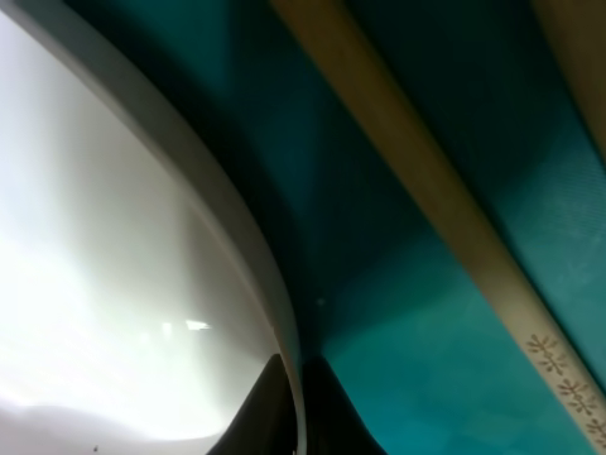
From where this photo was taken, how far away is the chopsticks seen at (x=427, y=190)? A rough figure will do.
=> 7 cm.
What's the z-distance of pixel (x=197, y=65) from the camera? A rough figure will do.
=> 6 cm.
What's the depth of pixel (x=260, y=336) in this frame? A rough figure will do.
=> 9 cm.
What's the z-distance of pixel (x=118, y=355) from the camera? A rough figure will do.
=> 12 cm.
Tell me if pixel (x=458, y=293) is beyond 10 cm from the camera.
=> No.
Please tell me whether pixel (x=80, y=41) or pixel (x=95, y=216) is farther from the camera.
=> Pixel (x=95, y=216).
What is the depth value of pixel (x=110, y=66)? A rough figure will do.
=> 7 cm.
